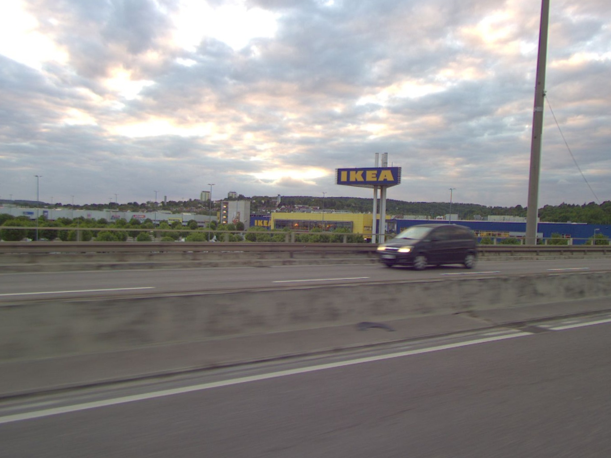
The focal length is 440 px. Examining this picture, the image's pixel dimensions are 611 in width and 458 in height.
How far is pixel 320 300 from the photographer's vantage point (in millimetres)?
6311

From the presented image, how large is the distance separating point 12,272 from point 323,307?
9.71m

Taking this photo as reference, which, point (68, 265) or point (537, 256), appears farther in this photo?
point (537, 256)

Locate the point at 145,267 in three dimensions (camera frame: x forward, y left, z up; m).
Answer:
(13.46, 4.92, -1.13)

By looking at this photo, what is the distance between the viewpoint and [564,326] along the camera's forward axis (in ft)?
24.2

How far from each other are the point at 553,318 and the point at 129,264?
11.2 metres

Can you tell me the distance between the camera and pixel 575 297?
965 centimetres

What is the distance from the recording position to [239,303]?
567 cm

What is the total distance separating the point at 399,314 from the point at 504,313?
214 cm

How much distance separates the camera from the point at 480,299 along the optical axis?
809cm

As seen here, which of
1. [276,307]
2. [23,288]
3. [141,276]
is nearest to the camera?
[276,307]

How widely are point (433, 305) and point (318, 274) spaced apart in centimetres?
573

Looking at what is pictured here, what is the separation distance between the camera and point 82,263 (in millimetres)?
12603

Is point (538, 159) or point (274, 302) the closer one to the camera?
point (274, 302)

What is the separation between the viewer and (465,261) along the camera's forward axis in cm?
1658

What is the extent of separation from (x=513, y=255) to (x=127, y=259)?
19.3 metres

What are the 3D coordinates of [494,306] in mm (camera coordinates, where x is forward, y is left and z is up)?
(8240, -3517, -1383)

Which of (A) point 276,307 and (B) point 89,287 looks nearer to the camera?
(A) point 276,307

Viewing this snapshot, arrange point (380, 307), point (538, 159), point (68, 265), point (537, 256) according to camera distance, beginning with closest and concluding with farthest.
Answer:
point (380, 307) → point (68, 265) → point (537, 256) → point (538, 159)

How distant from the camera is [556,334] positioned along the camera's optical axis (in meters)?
6.75

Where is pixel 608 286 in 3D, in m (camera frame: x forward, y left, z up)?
(10.51, -7.16, -1.32)

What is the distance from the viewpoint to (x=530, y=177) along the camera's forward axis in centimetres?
3404

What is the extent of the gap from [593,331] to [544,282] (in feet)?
7.61
